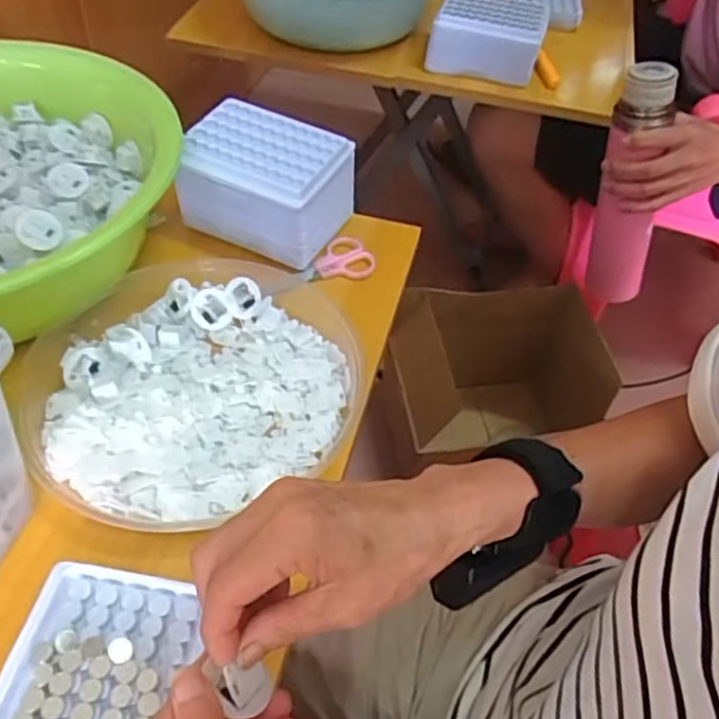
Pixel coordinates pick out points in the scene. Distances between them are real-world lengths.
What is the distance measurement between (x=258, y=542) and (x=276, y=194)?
13.34 inches

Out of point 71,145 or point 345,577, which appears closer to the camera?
point 345,577

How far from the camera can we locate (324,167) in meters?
0.559

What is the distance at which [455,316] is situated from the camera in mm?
996

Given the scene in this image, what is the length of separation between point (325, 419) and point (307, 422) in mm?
13

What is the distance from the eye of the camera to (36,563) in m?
0.430

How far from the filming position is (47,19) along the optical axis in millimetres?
1187

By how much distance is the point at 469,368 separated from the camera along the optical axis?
1.144 m

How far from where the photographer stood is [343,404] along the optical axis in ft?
1.623

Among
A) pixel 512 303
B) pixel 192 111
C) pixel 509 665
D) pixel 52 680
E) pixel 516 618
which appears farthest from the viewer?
pixel 192 111

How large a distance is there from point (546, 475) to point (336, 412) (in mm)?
193

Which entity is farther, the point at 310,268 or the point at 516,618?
the point at 310,268

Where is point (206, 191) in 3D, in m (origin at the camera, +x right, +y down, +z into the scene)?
(-0.128, -0.141, 0.573)

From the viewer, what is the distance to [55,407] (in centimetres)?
47.9

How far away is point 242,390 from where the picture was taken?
49.5cm

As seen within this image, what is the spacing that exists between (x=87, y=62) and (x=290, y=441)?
15.68 inches

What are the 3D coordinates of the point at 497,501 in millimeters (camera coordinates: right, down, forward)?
(64, 66, 311)

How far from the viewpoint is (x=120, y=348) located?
1.622 feet

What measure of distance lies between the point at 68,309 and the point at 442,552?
0.368m

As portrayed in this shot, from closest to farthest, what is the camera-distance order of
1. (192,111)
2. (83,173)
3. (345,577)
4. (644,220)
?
(345,577) → (83,173) → (644,220) → (192,111)

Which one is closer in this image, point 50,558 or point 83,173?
point 50,558

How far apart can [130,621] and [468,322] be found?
735mm

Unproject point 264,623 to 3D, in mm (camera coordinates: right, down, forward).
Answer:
(-41, 115, 293)
